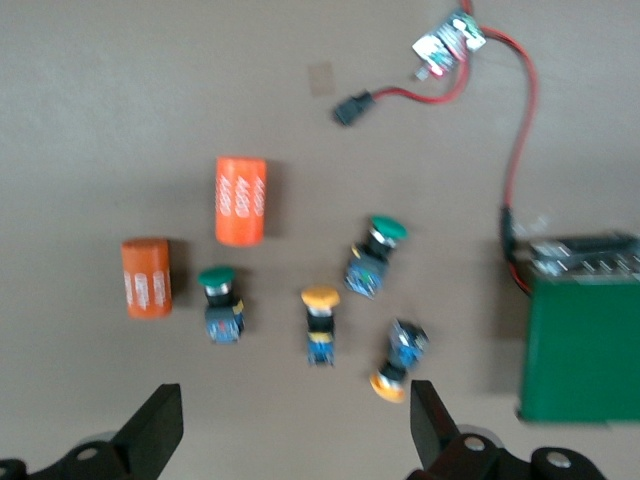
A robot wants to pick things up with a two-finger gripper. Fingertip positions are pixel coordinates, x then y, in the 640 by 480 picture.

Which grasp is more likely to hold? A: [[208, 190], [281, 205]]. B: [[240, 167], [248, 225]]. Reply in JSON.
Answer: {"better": "A", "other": "too_narrow"}

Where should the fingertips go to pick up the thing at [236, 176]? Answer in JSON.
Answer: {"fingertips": [[213, 196], [276, 201]]}

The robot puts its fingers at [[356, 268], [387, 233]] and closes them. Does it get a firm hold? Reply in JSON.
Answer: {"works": false, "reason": "too_narrow"}

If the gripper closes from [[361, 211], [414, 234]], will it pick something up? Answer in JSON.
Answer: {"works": true}

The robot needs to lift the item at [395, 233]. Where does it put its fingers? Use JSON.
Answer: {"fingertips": [[344, 240], [396, 263]]}

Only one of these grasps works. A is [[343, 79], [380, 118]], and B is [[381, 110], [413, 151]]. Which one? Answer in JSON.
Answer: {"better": "A", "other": "misses"}

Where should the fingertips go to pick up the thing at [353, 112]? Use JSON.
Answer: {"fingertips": [[340, 89], [367, 124]]}

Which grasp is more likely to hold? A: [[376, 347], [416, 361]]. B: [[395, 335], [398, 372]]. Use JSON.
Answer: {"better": "A", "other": "too_narrow"}

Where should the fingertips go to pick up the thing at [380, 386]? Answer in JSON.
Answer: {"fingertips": [[366, 347], [423, 364]]}

